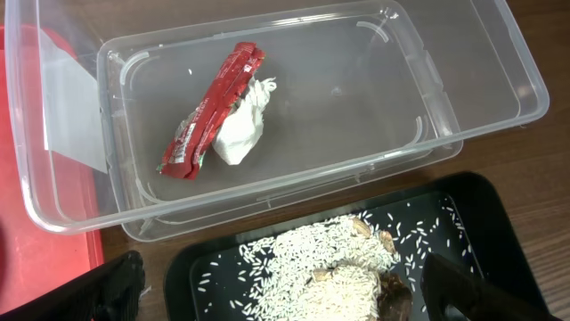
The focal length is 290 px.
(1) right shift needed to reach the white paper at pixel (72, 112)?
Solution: Nope
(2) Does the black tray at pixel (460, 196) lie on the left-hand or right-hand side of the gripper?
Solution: I'm going with right.
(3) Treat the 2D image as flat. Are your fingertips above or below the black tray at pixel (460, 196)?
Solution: The fingertips appear below the black tray at pixel (460, 196) in the 2D image.
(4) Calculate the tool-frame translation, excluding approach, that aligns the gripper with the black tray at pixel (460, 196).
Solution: It's 0.161 m right and 0.069 m down in the gripper's frame.
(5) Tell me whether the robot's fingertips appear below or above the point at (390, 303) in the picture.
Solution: The robot's fingertips appear above the point at (390, 303) in the picture.
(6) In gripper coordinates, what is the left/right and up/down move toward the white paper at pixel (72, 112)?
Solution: Go 0.136 m left and 0.022 m up.
